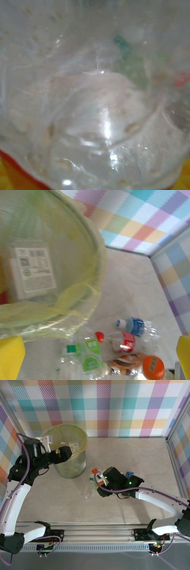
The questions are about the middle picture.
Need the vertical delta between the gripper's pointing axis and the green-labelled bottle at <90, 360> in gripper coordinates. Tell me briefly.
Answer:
Approximately 273 mm down.
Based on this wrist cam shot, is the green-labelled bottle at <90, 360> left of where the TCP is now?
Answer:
Yes.
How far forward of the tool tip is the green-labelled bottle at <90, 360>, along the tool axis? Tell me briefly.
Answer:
Something like 204 mm.
